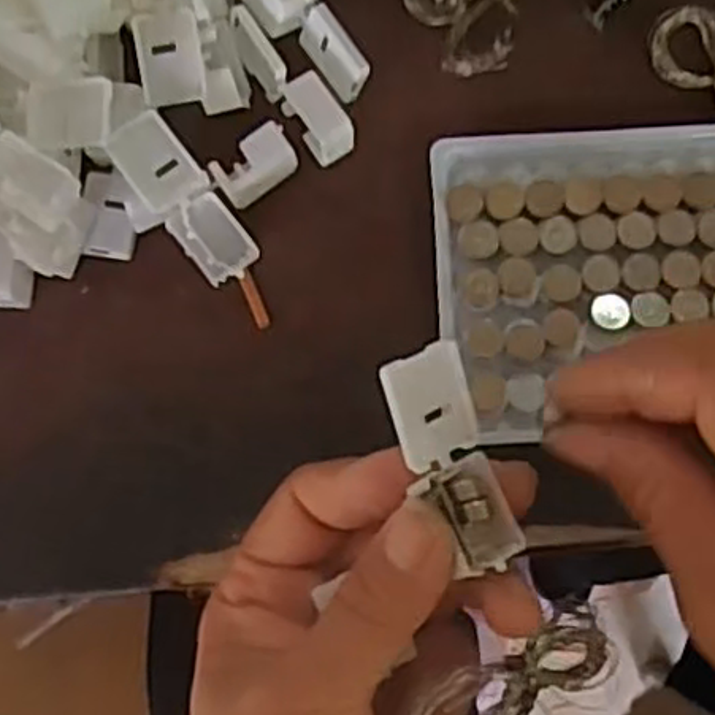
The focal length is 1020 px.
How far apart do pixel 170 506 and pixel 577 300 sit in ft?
0.454

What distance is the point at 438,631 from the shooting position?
26.5 centimetres

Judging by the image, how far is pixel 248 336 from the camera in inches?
12.58

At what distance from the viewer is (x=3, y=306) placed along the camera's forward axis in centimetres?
32.2

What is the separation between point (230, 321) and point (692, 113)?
160 millimetres

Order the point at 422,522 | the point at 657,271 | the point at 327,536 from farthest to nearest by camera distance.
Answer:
the point at 657,271
the point at 327,536
the point at 422,522

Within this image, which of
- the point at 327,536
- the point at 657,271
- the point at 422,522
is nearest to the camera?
the point at 422,522

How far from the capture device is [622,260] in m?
0.301

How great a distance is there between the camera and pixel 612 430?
0.774ft

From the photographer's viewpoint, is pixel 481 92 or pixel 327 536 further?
pixel 481 92

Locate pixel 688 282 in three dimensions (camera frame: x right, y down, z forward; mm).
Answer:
(97, -22, 298)

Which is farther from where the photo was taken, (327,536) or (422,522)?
(327,536)

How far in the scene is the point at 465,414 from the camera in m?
0.243

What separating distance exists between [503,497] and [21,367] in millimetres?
167

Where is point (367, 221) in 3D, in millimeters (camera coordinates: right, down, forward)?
(3, -43, 324)

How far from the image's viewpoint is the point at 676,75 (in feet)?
1.048

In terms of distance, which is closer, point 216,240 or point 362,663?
point 362,663

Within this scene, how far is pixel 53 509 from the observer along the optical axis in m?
0.319

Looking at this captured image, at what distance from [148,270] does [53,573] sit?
99mm

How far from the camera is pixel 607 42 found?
32.6cm

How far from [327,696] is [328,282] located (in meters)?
0.133

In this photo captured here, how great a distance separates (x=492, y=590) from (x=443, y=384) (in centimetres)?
4.9

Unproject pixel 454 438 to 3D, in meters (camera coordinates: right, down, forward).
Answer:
(0.023, 0.019, 0.242)
